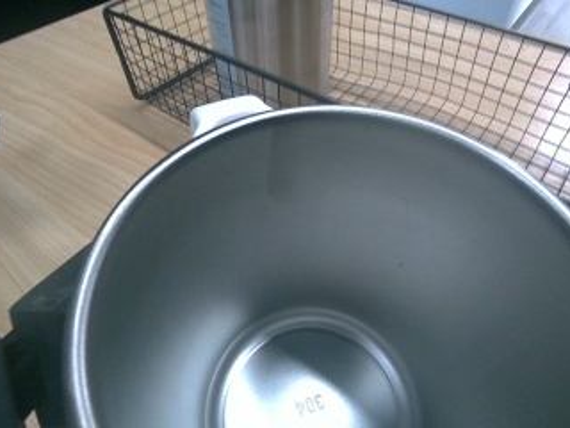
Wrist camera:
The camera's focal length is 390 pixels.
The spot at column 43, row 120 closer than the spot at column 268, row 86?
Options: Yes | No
No
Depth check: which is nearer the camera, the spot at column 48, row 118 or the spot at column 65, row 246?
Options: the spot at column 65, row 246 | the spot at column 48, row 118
the spot at column 65, row 246
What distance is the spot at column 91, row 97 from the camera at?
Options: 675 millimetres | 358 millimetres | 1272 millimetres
358 millimetres
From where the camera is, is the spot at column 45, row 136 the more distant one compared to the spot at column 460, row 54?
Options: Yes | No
No
